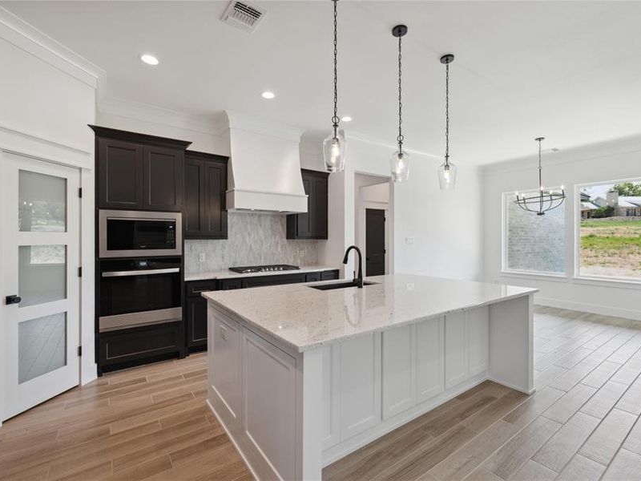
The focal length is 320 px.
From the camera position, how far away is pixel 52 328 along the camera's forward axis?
2809mm

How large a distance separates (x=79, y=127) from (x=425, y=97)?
11.3ft

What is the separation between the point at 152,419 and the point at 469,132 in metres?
5.07

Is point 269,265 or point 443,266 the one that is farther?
point 443,266

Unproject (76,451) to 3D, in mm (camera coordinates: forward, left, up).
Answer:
(2078, 1540, -1338)

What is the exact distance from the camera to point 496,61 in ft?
9.06

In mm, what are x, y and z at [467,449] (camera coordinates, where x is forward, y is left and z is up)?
(1965, -929, -1315)

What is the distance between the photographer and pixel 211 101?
12.1 feet

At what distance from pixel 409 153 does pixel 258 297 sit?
435cm

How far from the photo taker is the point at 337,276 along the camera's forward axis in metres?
4.86

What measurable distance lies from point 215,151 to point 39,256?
7.68 feet

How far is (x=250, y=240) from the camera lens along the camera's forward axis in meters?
4.69

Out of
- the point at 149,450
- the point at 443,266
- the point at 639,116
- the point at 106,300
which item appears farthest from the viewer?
the point at 443,266

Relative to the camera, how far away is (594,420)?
2.23 meters

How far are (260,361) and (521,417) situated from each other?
2.00 metres

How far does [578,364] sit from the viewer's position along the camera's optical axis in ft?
10.6

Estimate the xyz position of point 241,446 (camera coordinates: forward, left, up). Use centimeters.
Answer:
(201, 49, -129)

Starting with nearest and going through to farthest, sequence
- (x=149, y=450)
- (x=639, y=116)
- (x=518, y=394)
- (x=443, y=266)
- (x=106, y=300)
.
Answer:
(x=149, y=450) → (x=518, y=394) → (x=106, y=300) → (x=639, y=116) → (x=443, y=266)

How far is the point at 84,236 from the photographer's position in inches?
119

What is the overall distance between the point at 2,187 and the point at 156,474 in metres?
2.27

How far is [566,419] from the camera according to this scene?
225 cm

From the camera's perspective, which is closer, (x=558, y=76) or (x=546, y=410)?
(x=546, y=410)

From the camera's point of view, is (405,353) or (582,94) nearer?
(405,353)
